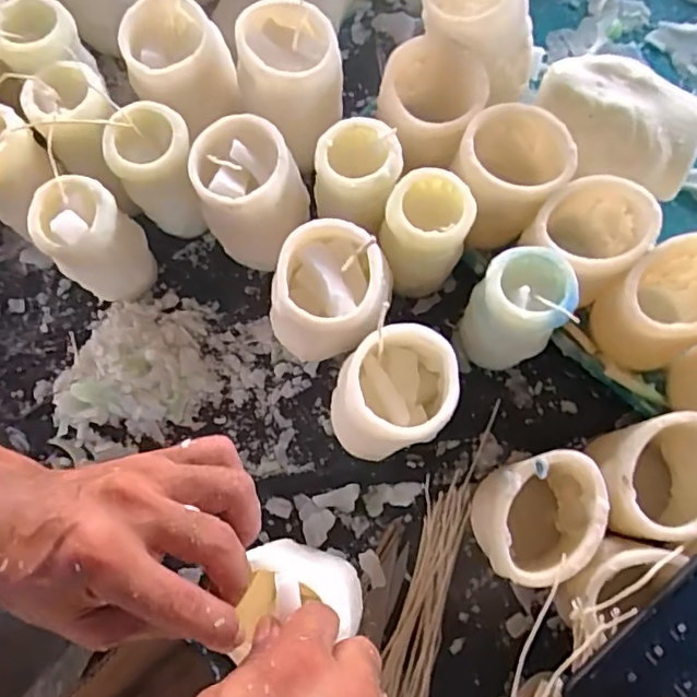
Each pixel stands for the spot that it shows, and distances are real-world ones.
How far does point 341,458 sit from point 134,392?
6.02 inches

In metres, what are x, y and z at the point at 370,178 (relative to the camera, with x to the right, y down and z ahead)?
(0.014, -0.103, 0.368)

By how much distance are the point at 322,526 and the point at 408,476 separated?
0.222 feet

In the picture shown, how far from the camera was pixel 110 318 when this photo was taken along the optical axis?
0.453 metres

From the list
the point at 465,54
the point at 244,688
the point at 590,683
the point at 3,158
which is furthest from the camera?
the point at 465,54

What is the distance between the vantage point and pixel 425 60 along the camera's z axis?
1.354 ft

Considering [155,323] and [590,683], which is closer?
[590,683]

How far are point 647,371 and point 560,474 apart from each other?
11.7cm

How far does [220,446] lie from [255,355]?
0.147m

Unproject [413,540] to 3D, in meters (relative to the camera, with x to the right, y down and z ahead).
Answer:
(0.045, 0.132, 0.420)

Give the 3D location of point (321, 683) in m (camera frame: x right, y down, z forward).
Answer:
(-0.010, 0.122, 0.223)

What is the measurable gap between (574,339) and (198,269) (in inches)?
11.09

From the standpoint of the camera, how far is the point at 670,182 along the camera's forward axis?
43.6 centimetres

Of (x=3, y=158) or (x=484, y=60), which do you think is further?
(x=484, y=60)

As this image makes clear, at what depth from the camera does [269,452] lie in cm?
43.5

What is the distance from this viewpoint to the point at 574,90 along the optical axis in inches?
16.68

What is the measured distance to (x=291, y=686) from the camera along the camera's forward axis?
0.220 m

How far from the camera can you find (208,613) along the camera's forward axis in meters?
0.264

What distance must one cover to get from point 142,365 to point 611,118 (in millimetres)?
371

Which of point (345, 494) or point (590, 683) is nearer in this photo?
point (590, 683)

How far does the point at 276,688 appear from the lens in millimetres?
220

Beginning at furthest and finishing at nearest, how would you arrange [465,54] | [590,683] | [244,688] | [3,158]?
[465,54] → [3,158] → [590,683] → [244,688]

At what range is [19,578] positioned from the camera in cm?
25.7
